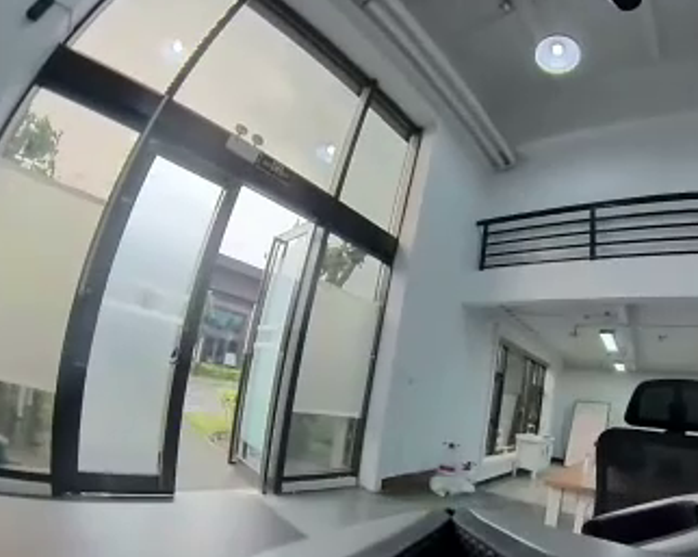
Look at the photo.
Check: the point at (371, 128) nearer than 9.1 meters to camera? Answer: yes
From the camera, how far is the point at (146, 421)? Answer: about 2.03 meters
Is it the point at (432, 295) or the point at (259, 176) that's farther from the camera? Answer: the point at (432, 295)
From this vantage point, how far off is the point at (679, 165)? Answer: about 2.57 meters
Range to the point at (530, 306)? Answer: about 3.69 meters
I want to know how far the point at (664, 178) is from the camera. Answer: about 2.66 meters
